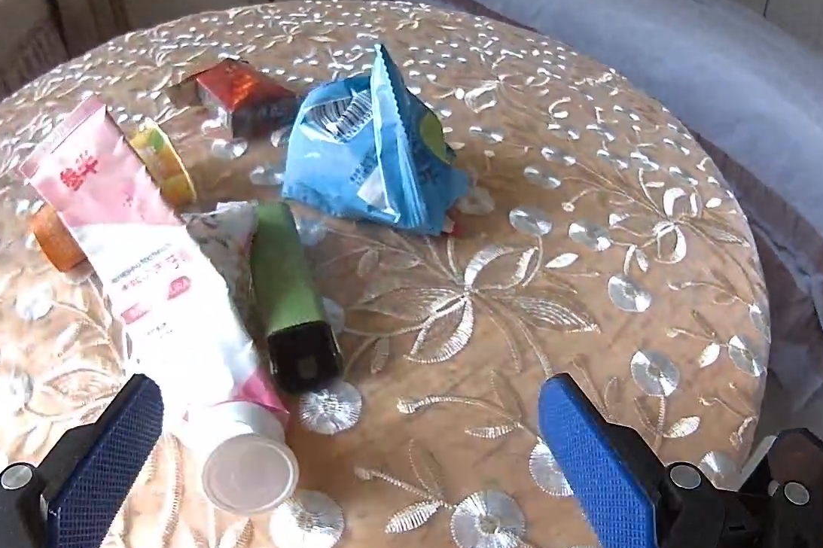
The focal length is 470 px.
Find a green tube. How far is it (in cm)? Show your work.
Pixel: (288, 293)
Opposite edges: (252, 308), (316, 288)
Size in pixels = √((316 - 252)² + (308 - 288)²) = 67 px
Physical size ≈ 2.6 cm
Distance from the camera = focal length · physical size / size in pixels = 470 · 2.6 / 67 = 18.2 cm
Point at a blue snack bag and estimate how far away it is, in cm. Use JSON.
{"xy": [375, 150], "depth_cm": 19.9}
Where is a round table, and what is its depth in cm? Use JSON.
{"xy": [495, 324], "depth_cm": 18.9}
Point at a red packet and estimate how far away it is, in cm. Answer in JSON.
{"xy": [243, 98], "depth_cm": 28.9}
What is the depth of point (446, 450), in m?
0.150
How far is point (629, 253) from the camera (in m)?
0.214
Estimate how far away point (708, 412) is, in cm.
14.1
